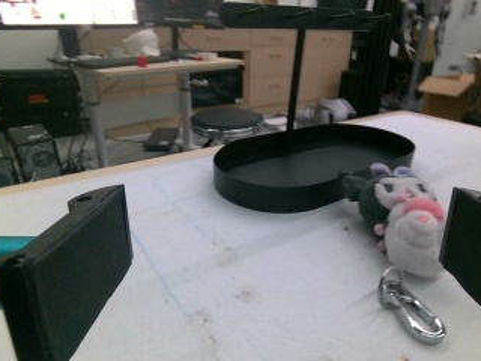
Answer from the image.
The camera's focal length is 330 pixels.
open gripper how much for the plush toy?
~59 millimeters
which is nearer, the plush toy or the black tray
the plush toy
